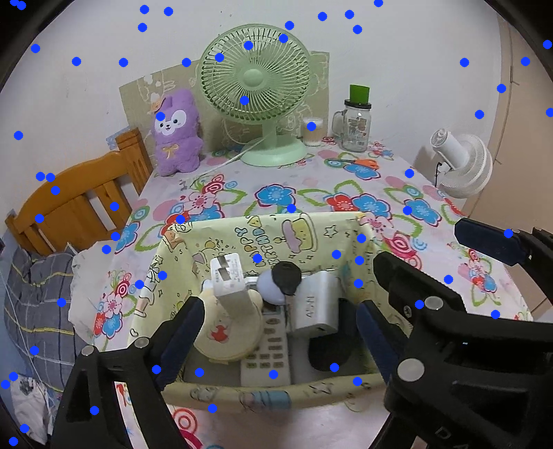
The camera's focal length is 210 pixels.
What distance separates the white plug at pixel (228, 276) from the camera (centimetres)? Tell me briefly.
Somewhere near 16.4cm.

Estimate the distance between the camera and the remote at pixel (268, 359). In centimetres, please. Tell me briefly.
Estimated at 17.1cm.

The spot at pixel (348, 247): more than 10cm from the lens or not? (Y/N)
Y

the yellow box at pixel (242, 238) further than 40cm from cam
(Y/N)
N

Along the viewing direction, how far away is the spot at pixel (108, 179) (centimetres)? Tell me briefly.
Depth: 49.0cm.

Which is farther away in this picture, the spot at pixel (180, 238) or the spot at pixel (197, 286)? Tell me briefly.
The spot at pixel (197, 286).

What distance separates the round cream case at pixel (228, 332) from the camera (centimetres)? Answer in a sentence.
I'd say 17.9cm.

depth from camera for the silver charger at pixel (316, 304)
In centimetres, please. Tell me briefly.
18.1cm from the camera.

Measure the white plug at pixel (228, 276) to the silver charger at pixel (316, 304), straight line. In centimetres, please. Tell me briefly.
Approximately 8.1cm.

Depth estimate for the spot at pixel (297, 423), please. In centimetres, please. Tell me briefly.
14.6cm.

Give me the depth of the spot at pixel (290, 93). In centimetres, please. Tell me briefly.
Somewhere near 33.0cm.

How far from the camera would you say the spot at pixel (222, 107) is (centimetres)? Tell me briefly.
Maybe 34.8cm.

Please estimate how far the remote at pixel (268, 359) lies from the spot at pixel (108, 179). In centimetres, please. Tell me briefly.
Approximately 68.5cm.

